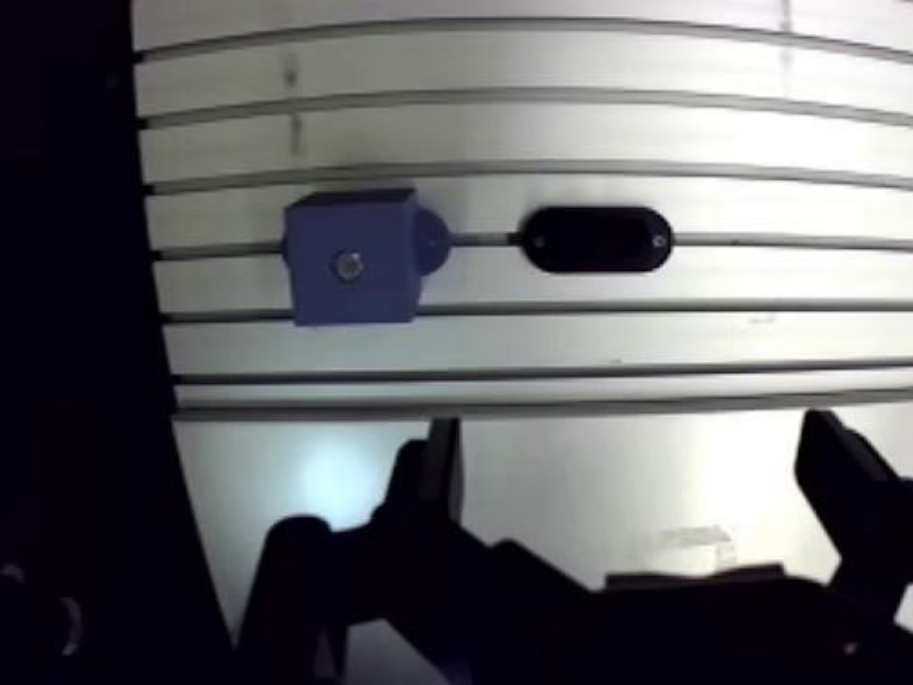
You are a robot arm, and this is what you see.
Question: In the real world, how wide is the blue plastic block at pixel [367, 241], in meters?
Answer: Around 0.079 meters.

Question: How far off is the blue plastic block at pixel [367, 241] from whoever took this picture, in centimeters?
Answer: Around 40.7 centimeters.

